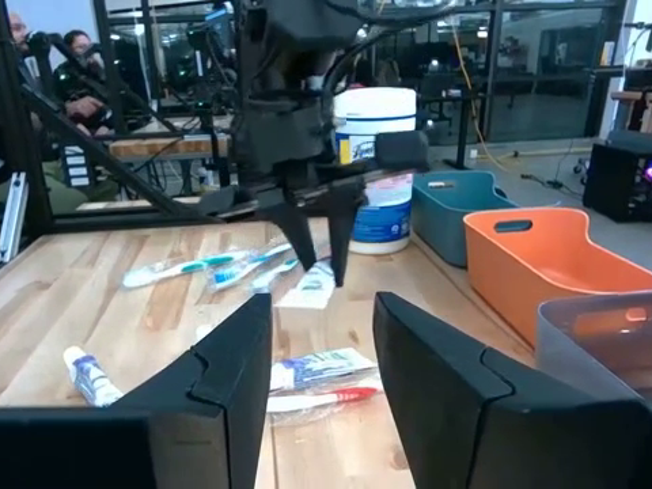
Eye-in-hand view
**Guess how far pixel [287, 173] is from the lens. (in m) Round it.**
Depth: 0.33 m.

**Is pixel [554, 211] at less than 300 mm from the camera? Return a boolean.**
False

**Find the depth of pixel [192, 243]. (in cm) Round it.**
About 66 cm.

